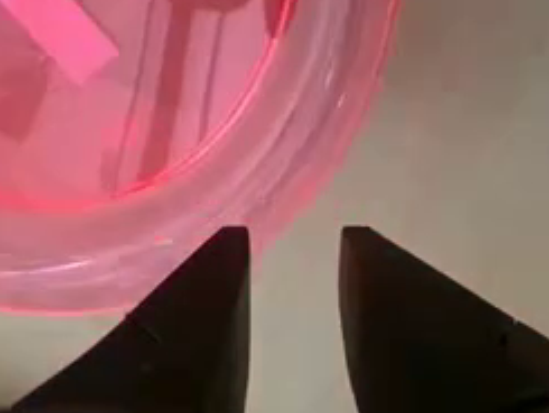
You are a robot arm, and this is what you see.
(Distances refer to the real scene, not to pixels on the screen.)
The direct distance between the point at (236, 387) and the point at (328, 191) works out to 6.7 cm.
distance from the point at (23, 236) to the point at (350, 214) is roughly 7.5 cm
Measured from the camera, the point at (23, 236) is 16.4 cm away.
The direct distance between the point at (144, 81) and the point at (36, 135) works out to 2.8 cm.
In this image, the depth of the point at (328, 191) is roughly 14.4 cm.
